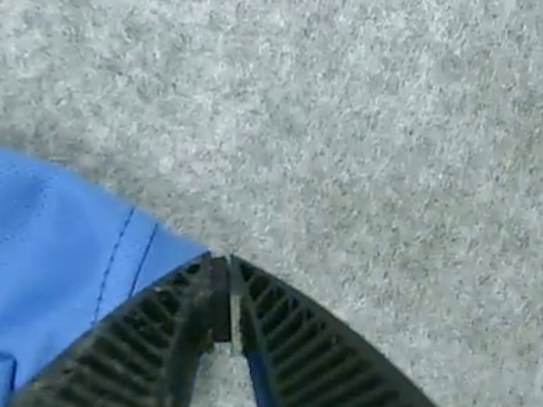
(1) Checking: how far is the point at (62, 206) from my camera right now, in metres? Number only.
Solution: 0.157
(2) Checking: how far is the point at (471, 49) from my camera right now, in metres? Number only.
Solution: 0.203
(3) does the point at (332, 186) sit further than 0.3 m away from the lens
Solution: no
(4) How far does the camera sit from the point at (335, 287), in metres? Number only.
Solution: 0.197
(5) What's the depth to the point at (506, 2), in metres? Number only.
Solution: 0.205
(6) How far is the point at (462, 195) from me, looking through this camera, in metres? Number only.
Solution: 0.207
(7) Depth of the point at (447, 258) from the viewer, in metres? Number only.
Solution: 0.207
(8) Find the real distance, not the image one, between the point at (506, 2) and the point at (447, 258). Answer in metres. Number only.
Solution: 0.085
